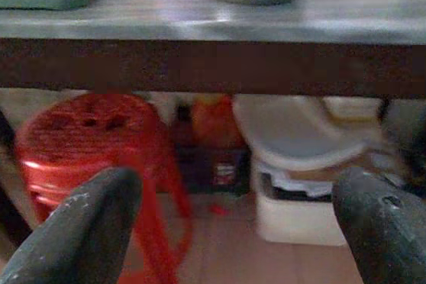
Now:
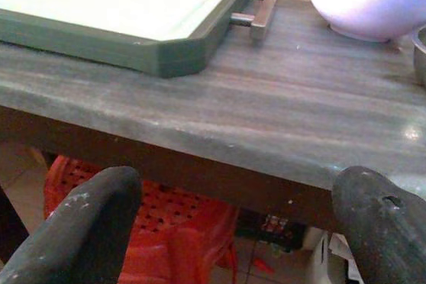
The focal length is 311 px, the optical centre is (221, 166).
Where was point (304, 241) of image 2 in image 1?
[251, 186]
